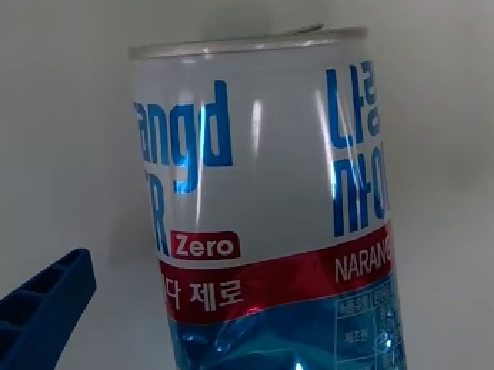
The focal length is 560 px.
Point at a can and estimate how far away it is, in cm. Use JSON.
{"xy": [270, 207], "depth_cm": 10.4}
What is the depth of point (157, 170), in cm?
10.7
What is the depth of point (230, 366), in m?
0.11
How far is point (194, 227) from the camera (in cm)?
10.4
